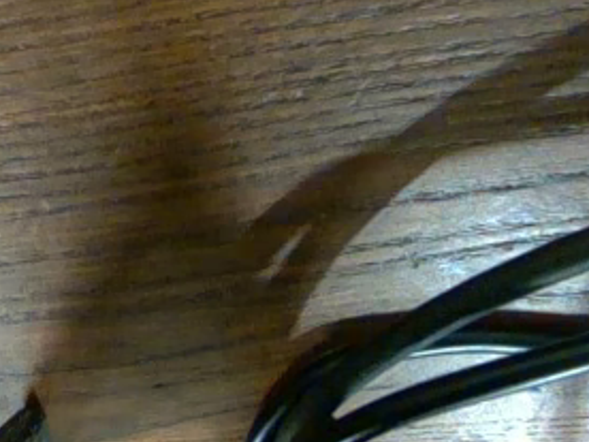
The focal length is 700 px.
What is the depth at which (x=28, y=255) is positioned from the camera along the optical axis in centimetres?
7.9

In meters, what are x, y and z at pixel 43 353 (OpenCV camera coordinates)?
(-0.032, 0.017, 0.086)

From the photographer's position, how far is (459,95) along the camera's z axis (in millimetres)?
77

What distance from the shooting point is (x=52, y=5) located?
65mm

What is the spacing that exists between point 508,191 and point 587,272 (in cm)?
1.7

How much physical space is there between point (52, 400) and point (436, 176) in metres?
0.06

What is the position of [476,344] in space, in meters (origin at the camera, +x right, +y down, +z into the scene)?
(0.022, 0.015, 0.092)

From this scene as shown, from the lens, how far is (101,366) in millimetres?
89

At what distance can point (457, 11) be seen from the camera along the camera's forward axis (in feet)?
0.24

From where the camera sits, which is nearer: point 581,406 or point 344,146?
point 344,146

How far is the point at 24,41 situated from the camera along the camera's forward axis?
0.07 m

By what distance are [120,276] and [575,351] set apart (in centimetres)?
5.7

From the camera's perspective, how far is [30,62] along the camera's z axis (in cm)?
6.8

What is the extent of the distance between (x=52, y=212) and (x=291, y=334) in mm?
34

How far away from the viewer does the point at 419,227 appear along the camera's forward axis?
0.09m

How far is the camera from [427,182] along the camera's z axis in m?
0.08

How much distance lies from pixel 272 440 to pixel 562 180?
5.0 centimetres

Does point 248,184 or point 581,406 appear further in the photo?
point 581,406

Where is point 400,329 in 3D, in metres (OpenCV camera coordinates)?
(0.013, 0.014, 0.091)

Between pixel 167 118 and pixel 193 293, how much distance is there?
0.02 m
